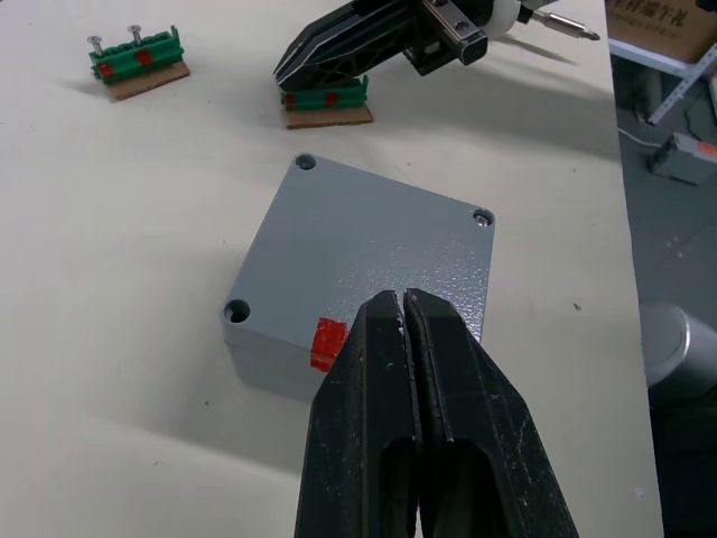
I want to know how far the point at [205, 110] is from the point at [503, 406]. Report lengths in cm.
23.9 centimetres.
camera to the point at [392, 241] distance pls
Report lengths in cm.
14.9 centimetres.
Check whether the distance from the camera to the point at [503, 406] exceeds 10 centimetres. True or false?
False.
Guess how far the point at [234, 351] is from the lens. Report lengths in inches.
5.6 inches.
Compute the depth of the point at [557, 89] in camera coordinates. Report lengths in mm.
308 millimetres.
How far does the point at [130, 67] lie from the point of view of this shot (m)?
0.229 metres.
